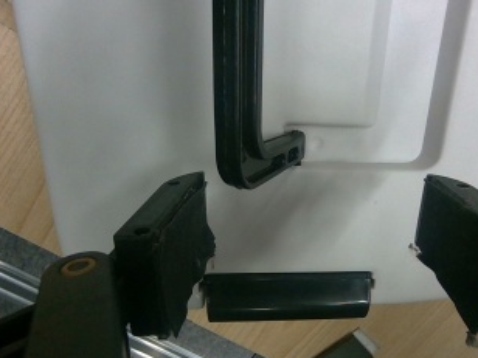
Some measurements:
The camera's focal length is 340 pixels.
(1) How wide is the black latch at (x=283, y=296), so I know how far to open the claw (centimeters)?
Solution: 2.0 centimetres.
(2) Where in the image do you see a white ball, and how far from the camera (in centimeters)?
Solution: Not in frame.
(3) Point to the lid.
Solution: (x=132, y=99)
